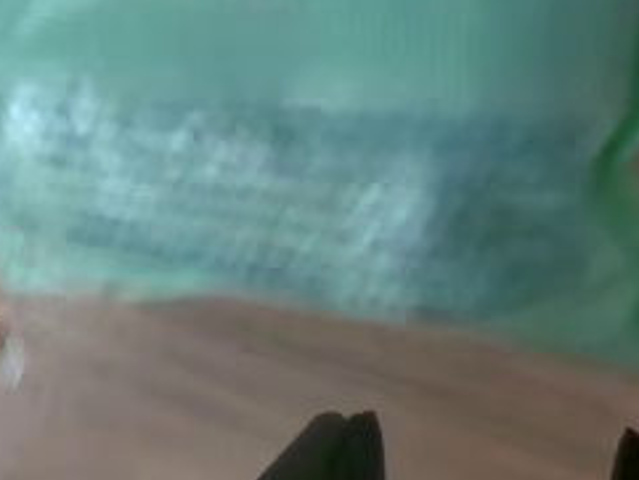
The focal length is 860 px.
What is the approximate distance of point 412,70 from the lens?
71mm

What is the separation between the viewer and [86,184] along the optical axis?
100mm

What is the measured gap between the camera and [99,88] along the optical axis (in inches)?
3.53

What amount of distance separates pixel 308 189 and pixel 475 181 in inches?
0.67

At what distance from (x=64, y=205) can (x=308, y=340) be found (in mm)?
56

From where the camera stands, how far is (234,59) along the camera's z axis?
3.14 inches

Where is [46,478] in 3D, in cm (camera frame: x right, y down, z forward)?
(-5.9, 5.2, 21.3)

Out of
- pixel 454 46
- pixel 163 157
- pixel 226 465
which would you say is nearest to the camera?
pixel 454 46

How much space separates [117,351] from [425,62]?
0.396ft

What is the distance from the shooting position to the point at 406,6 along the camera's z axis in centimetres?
6.9

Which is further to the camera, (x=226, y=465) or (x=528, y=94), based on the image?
(x=226, y=465)

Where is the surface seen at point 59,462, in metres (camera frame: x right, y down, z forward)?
(-0.055, 0.048, 0.206)

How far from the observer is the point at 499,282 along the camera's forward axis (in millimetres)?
82

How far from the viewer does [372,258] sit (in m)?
0.085

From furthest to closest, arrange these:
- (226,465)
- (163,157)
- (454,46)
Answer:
1. (226,465)
2. (163,157)
3. (454,46)

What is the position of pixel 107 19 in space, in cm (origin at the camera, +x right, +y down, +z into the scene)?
(-2.0, -2.1, 8.6)

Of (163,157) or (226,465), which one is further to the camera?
(226,465)

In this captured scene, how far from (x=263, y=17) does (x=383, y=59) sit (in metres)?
0.012

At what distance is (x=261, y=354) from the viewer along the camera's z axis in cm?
15.7

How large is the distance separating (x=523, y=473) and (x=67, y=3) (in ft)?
0.322

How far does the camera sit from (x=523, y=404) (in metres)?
0.133

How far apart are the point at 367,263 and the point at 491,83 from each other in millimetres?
24
